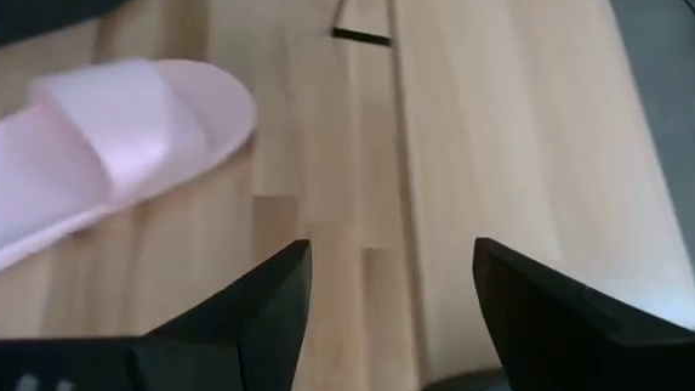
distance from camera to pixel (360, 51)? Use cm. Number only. 40.4
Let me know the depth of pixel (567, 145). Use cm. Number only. 24.5
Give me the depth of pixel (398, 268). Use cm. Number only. 34.6
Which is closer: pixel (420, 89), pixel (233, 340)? pixel (233, 340)
